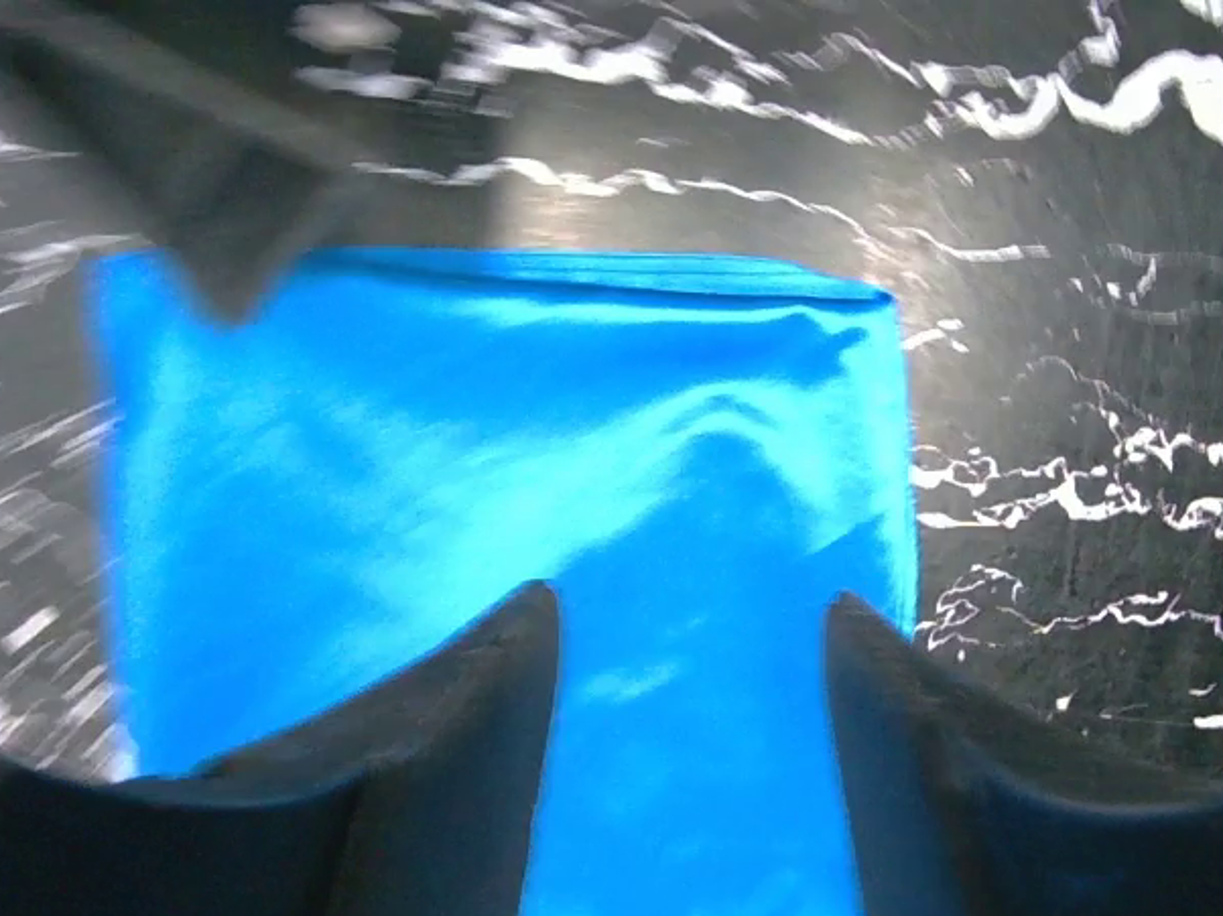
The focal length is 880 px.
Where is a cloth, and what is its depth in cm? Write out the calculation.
Location: (606, 425)
Edges: (110, 614), (912, 609)
Span in the image = √((912 − 110)² + (614 − 609)²) = 802 px
Physical span ≈ 26.5 cm
Distance = focal length × physical span / span in the image = 880 × 26.5 / 802 = 29.1 cm
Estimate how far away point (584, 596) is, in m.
0.294
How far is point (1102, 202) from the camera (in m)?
0.299
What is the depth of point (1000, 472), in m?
0.305
